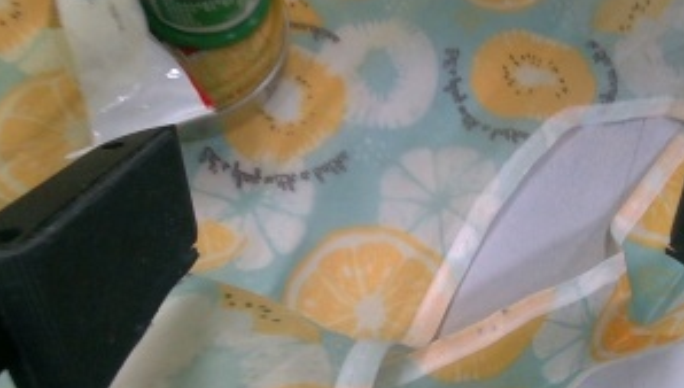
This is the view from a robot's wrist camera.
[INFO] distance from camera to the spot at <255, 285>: 15 centimeters.
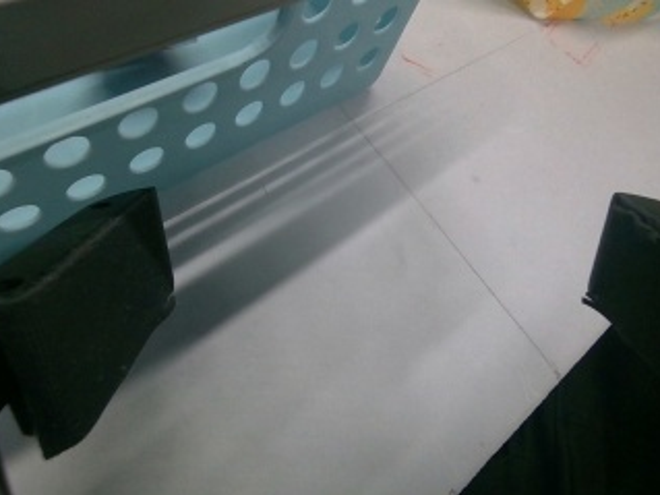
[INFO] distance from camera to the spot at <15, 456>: 10 centimeters.
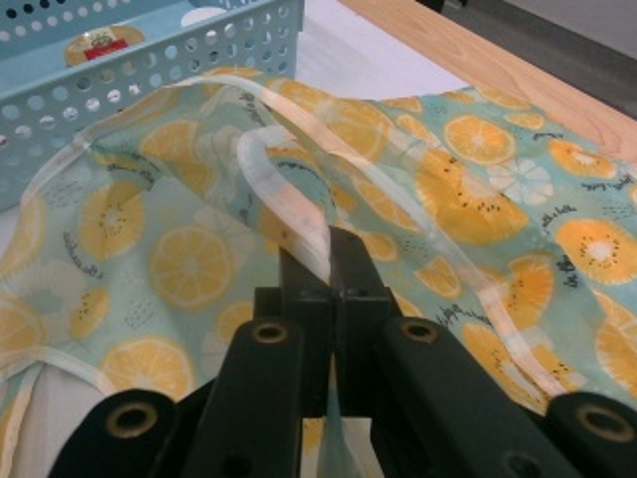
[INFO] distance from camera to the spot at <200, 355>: 22 centimeters.
